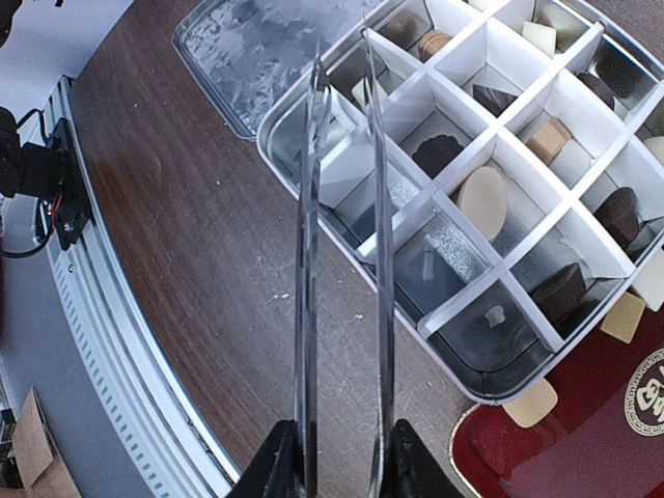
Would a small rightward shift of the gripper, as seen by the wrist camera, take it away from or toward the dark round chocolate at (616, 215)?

toward

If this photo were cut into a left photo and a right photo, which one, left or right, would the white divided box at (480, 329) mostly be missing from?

left

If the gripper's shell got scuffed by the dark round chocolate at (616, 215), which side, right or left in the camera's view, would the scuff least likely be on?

left

